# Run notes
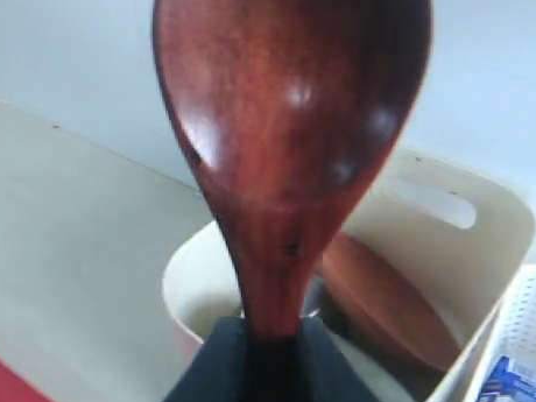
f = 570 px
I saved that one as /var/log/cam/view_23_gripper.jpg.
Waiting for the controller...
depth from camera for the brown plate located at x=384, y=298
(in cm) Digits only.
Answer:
44.5
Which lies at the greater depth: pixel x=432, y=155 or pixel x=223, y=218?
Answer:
pixel x=432, y=155
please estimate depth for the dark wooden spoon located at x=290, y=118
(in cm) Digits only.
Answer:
9.4
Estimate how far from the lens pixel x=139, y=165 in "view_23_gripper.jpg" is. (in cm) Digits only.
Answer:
68.1
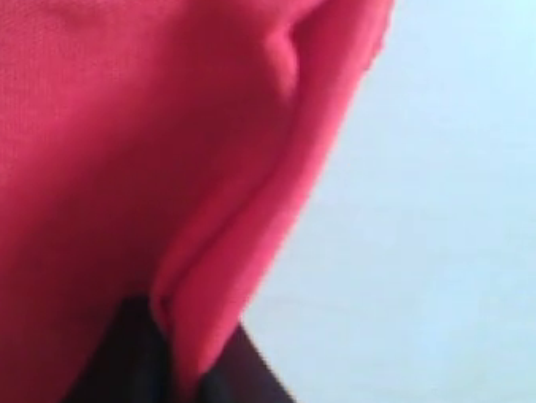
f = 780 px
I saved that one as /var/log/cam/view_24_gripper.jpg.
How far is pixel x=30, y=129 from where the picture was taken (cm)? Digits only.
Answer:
11.1
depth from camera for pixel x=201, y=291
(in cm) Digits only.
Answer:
11.4
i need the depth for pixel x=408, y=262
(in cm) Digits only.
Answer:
15.2
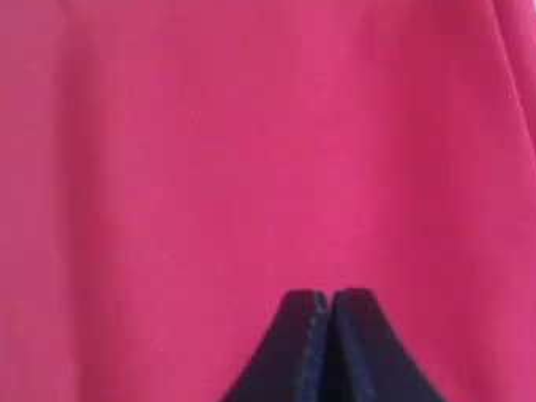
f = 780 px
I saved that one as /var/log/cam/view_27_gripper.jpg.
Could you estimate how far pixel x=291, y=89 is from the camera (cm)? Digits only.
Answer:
34.5
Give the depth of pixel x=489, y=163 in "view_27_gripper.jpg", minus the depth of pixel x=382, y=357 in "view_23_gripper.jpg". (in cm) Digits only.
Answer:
-8.0
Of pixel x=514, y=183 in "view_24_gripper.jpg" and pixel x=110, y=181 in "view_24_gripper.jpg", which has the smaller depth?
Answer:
pixel x=110, y=181 in "view_24_gripper.jpg"
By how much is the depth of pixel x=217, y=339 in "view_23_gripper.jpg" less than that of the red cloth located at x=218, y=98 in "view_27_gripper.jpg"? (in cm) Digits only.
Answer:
24.4
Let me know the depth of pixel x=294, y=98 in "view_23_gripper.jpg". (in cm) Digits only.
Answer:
9.4
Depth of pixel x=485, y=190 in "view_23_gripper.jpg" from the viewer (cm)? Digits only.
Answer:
43.1
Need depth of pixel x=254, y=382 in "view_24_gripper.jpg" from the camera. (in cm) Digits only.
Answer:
9.3
